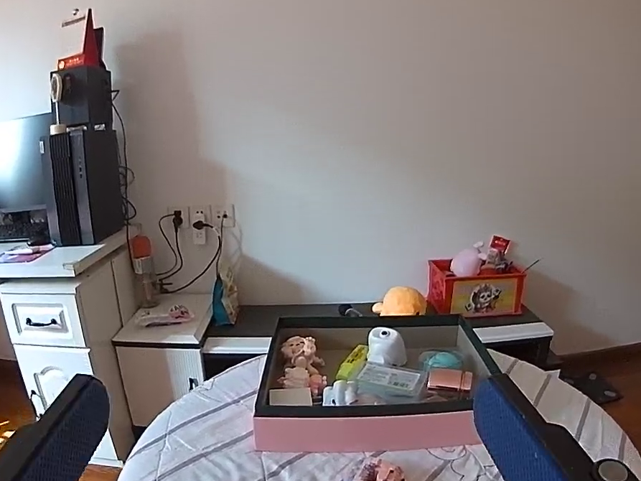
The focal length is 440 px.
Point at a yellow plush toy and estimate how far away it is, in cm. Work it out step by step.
Location: (403, 300)
Edge pixels: (382, 301), (426, 301)
Apparent size = 426 − 382 = 44 px
Actual size ≈ 14.7 cm
Depth = focal length × actual size ÷ apparent size = 440 × 14.7 ÷ 44 = 147.0 cm
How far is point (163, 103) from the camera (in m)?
1.547
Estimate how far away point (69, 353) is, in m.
1.185
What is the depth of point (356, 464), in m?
0.412
